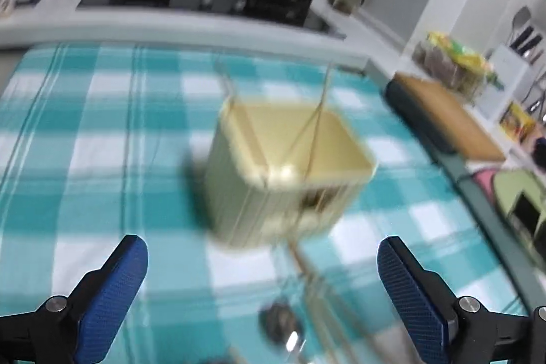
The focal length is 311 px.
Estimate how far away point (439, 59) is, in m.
0.84
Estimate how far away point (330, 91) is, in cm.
70.0
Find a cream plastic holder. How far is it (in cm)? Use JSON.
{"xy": [288, 169], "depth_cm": 45.1}
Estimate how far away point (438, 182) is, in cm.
56.5
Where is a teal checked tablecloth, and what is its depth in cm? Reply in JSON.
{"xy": [71, 133], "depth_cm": 39.3}
